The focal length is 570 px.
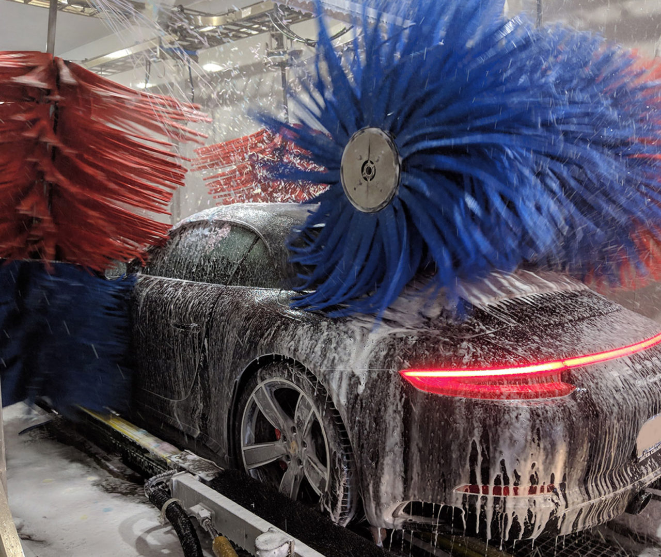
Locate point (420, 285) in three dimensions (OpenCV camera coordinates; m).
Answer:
(0.32, 0.02, 2.06)

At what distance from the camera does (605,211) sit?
7.43ft

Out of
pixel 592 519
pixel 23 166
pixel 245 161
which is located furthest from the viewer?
pixel 245 161

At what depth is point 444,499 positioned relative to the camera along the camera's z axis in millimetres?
1755

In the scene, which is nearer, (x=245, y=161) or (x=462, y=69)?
(x=462, y=69)

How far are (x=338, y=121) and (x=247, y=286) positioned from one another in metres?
0.90

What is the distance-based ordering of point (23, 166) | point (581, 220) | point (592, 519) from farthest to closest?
point (23, 166)
point (581, 220)
point (592, 519)

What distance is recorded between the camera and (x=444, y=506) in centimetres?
179

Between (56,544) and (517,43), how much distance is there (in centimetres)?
260

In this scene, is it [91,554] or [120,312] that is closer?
[91,554]

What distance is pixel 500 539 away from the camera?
5.81ft

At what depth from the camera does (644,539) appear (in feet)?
7.80

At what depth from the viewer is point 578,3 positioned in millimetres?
4555

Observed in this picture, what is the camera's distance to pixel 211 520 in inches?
82.9

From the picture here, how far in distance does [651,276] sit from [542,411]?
193cm

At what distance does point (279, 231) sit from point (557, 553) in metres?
1.80

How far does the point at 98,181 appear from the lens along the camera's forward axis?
283 centimetres

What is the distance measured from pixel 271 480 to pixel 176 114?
1.96 meters

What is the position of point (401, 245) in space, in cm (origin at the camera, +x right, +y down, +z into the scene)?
(25, -11, 200)

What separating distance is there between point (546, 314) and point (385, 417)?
680 mm

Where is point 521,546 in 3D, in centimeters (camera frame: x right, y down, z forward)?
(75, 106, 226)

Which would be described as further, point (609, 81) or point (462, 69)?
point (609, 81)

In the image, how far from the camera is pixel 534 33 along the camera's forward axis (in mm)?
2016
